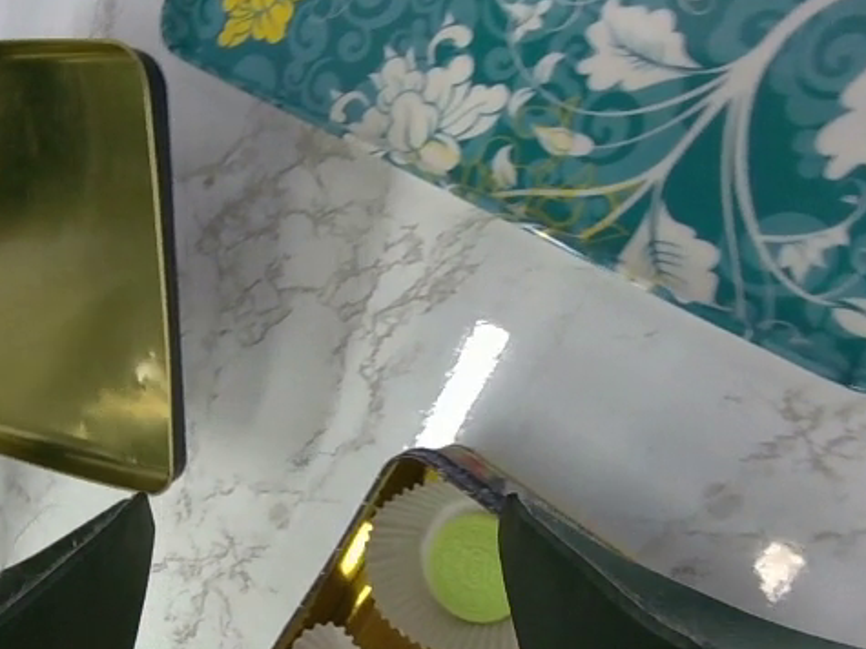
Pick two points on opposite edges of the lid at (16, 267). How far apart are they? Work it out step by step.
Actual span ≈ 17.8 cm
Edges: (5, 43), (27, 460)
Span in the image = √((27 − 5)² + (460 − 43)²) = 418 px
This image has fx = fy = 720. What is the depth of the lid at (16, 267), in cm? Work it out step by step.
Distance from the camera = focal length × actual span / span in the image = 720 × 17.8 / 418 = 30.7 cm
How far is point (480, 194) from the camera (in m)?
0.293
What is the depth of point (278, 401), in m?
0.355
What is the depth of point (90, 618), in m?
0.112
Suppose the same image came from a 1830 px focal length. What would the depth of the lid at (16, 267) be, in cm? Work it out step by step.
Distance from the camera = focal length × actual span / span in the image = 1830 × 17.8 / 418 = 77.9 cm
